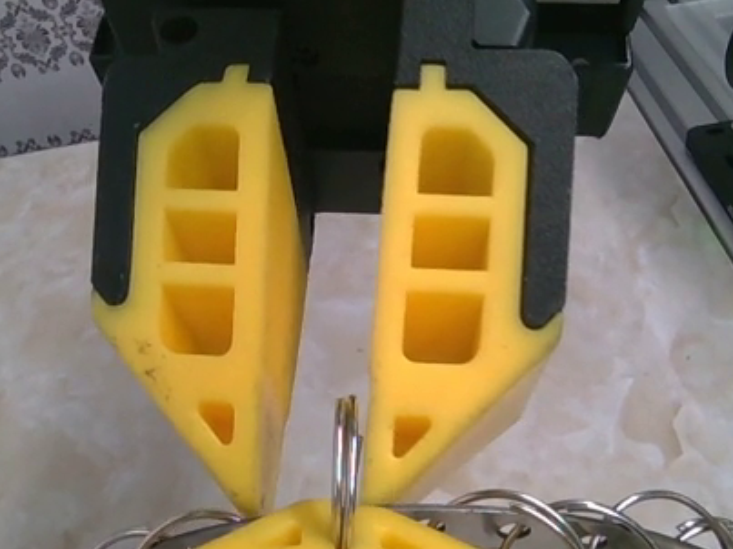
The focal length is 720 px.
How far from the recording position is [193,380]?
0.099 metres

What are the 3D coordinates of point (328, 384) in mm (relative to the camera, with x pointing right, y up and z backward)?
(-21, -59, -386)

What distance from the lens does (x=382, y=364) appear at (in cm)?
9.8

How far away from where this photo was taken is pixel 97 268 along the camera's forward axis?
0.336 ft

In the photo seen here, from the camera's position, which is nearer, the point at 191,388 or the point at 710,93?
the point at 191,388

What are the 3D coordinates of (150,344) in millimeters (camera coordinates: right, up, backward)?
(-31, -10, -100)

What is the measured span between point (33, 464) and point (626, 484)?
0.302 metres

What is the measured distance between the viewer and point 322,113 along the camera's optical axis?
0.141 metres

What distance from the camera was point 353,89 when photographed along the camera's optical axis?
13.5cm

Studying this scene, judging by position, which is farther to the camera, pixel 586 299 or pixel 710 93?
pixel 710 93

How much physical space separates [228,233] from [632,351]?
308mm

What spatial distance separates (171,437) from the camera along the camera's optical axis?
0.377m

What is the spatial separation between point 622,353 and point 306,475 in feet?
0.562

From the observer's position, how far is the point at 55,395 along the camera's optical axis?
41.4 centimetres

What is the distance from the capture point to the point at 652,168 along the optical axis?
0.471 meters

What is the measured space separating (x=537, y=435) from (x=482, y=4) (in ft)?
0.885

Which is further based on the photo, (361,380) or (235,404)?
(361,380)
